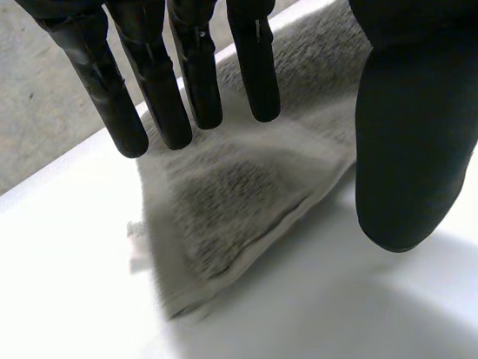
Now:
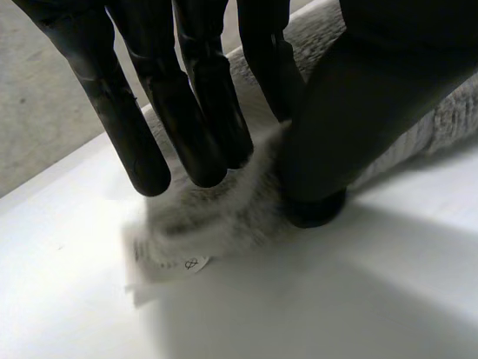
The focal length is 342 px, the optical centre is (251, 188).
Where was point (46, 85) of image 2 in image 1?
[53, 81]
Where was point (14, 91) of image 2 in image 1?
[23, 87]
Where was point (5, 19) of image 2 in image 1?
[13, 19]
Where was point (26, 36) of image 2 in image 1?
[33, 35]
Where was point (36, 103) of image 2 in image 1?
[44, 98]
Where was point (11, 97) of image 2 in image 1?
[21, 93]
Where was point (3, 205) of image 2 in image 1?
[16, 194]
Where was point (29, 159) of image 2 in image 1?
[38, 151]
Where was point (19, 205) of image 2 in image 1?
[31, 194]
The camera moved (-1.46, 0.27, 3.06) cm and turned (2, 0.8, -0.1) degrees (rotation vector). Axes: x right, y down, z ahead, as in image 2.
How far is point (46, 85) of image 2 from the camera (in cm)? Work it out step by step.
Same point in image 1: (53, 81)
Lens distortion: small
With the camera's turn undone = (53, 81) rotated by (-2, -0.8, 0.1) degrees = (49, 93)
Shift in y = 93 − 85 = 8 px, too small to triangulate
Depth by eye ≈ 51.6 cm
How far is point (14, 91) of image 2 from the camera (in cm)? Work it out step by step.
Same point in image 1: (23, 87)
Lens distortion: small
With the camera's turn undone = (23, 87) rotated by (-2, -0.8, 0.1) degrees = (18, 99)
Shift in y = 99 − 91 = 8 px, too small to triangulate
Depth by eye ≈ 49.7 cm
